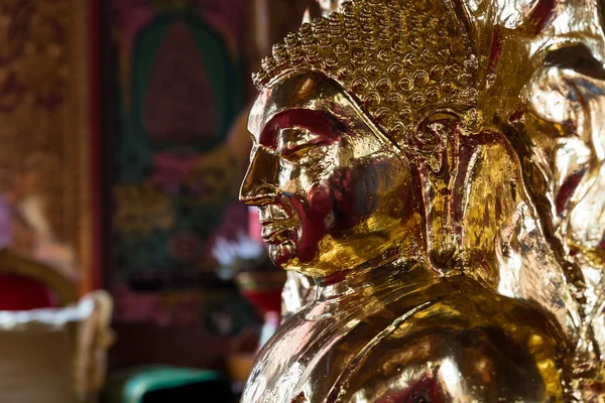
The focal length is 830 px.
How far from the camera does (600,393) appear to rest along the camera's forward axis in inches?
16.0

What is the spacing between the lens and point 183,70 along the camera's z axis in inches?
148

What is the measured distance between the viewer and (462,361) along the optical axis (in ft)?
1.30

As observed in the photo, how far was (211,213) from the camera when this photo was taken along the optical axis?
12.4ft

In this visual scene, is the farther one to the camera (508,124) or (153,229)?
(153,229)

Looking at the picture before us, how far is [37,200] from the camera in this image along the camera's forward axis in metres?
3.62

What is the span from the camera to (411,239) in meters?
0.48

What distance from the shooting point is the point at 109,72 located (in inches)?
146

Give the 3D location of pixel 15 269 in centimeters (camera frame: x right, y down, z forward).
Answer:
(-105, 25, 305)

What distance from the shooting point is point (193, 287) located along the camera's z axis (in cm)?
373

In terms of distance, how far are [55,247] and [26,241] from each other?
159 millimetres

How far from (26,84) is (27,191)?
466 mm

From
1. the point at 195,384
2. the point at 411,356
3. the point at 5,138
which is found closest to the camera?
the point at 411,356

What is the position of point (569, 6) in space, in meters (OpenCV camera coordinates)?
(0.14, -0.11, 0.45)

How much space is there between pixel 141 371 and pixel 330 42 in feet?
8.00

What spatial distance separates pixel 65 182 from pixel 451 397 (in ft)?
11.2

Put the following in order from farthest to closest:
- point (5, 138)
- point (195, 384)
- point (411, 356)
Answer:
point (5, 138) → point (195, 384) → point (411, 356)

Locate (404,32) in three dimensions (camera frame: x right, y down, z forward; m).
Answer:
(0.06, -0.10, 0.47)

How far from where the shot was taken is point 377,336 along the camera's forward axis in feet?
1.40

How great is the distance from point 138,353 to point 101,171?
941 millimetres

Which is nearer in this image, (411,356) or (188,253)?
(411,356)

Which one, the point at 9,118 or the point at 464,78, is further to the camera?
the point at 9,118

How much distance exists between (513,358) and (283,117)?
0.59 ft
